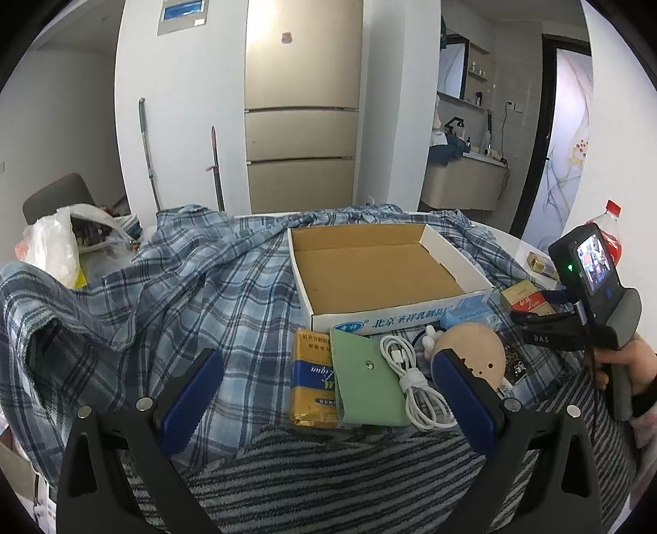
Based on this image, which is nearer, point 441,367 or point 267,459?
point 441,367

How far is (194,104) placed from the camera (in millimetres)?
1109

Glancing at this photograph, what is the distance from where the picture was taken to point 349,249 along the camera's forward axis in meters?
0.398

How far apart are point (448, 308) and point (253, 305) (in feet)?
0.750

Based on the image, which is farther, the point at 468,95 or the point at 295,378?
the point at 468,95

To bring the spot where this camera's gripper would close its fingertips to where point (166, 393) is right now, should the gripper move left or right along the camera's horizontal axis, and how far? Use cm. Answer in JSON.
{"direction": "left", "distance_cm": 5.5}

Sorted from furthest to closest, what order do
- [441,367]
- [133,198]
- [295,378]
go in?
[133,198] > [295,378] > [441,367]

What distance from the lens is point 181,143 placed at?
1.234 meters

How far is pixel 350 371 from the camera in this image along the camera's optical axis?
196 millimetres

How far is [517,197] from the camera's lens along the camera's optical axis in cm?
157.5

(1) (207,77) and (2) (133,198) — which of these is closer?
(1) (207,77)

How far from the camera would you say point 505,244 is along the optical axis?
1.596 ft

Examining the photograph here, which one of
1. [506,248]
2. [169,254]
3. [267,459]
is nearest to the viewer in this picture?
[267,459]

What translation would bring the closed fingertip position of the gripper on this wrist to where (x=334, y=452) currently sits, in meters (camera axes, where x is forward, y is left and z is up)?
(0.007, -0.004, -0.081)

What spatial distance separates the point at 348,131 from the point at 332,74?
0.294 meters

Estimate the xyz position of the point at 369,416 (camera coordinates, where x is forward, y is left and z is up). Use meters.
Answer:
(0.165, -0.030, -0.103)

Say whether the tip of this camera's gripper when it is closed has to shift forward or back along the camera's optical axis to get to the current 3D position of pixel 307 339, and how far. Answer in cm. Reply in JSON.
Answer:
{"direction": "forward", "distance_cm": 8.5}

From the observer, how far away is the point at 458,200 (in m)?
1.529

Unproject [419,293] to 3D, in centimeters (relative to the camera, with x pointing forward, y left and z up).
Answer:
(32.3, -12.1, -2.1)

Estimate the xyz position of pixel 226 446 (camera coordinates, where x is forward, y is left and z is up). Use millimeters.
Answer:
(153, 80, -133)

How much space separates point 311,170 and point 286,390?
3.607 feet

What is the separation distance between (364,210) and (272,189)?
757 millimetres

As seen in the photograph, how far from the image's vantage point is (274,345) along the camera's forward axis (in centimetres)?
24.6

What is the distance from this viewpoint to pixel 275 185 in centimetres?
112.5

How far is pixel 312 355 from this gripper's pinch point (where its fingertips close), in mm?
83

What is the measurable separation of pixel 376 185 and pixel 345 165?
0.431m

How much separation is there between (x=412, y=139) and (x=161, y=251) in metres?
1.363
